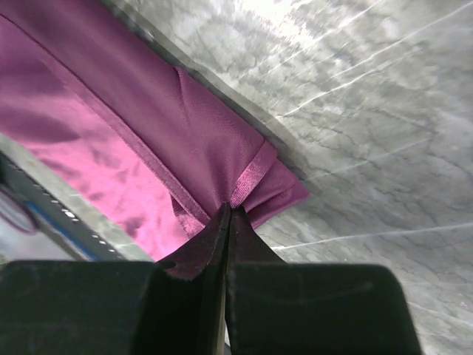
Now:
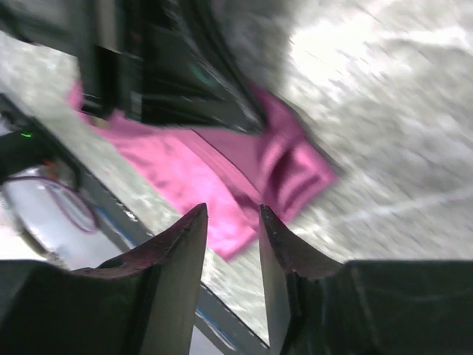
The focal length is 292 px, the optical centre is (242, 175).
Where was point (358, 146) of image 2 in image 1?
[366, 145]
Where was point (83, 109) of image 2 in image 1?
moved
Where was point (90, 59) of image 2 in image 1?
moved
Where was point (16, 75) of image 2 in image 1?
out of view
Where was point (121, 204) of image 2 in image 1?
[56, 201]
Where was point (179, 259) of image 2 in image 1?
on the gripper
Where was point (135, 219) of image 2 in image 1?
[75, 218]
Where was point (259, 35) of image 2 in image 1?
out of view
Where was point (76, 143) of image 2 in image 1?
out of view
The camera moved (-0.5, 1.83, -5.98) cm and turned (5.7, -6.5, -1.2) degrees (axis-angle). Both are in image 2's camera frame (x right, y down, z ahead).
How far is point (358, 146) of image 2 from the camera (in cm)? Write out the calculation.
Match in image 1: (366, 145)
Lens distortion: small
With the camera's turn undone = (366, 145) rotated by (-5.7, 6.5, 1.2) degrees = (407, 176)
Disparity in x = 407 - 358 = 49 px
Pixels from centre = 407 - 242 = 165 px
Depth = (focal length × move right - pixels from centre × move ahead) / disparity = (292 × (-0.5) - 165 × (-5.98)) / 49 = (-146 - (-986.7)) / 49 = 840.7 / 49 = 17.2 cm
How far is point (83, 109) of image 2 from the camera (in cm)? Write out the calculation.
Match in image 1: it moved, so can't triangulate
Depth by eye ≈ 15.1 cm
